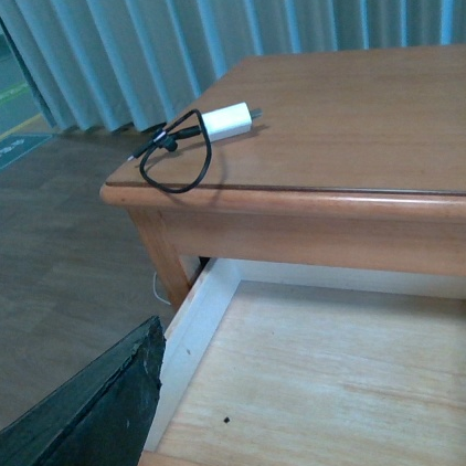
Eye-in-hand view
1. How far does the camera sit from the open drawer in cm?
48.2
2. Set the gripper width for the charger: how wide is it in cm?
2.8
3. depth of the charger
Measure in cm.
44.1
